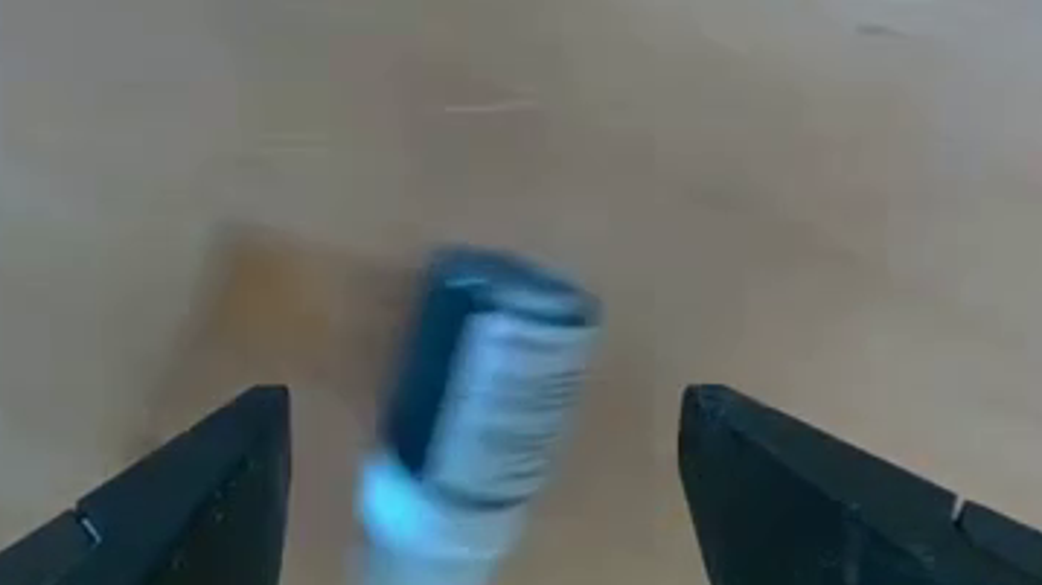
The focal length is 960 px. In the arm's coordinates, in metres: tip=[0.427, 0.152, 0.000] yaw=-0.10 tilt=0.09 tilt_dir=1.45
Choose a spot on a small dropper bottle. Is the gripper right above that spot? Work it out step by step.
Small dropper bottle: pixel (484, 373)
Spot straight below the gripper: (508, 437)
Error right in the picture ≈ -0.003 m
Error up in the picture ≈ 0.011 m
Picture right, in the arm's axes = (cos(yaw), sin(yaw)) = (cos(-0.10), sin(-0.10)) = (0.995, -0.100)
Picture up, in the arm's axes = (-sin(yaw), cos(yaw)) = (0.100, 0.995)
Move = error right × picture right + error up × picture up = -0.003 × (0.995, -0.100) + 0.011 × (0.100, 0.995) = (-0.002, 0.011) m
New position = tip + move = (0.427, 0.152) + (-0.002, 0.011) = (0.425, 0.163) m
Length of the move = √((-0.002)² + 0.011²) = 0.011 m
Lined up (within 0.02 m)? 0.011 < 0.02, so yes
